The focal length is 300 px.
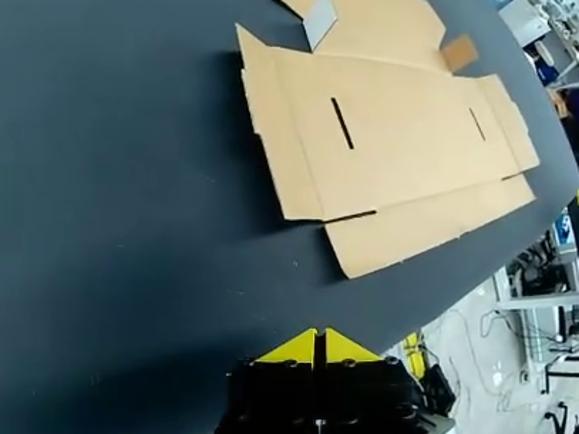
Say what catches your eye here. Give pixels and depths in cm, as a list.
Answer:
- box (389, 138): 22.0 cm

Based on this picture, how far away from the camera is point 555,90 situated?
7.799 feet

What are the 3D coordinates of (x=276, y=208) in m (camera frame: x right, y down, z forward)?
(-0.008, -0.005, 0.176)

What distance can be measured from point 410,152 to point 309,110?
9.0 centimetres

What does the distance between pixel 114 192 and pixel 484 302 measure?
1.640m

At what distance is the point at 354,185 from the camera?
19.6 centimetres

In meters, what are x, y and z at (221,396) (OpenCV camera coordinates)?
(-0.039, 0.096, 0.139)

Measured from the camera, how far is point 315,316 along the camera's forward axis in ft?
0.551

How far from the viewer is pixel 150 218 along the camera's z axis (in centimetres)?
15.0

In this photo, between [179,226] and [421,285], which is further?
[421,285]

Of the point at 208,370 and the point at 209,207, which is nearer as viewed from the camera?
the point at 208,370

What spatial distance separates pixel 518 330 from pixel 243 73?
1.990m

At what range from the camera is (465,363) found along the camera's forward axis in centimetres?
114.5

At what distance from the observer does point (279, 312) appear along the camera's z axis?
162 mm

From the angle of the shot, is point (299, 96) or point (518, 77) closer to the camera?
point (299, 96)

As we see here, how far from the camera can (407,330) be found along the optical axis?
18.7 centimetres

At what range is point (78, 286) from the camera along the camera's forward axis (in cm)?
12.7

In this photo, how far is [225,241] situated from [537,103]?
2.069 feet
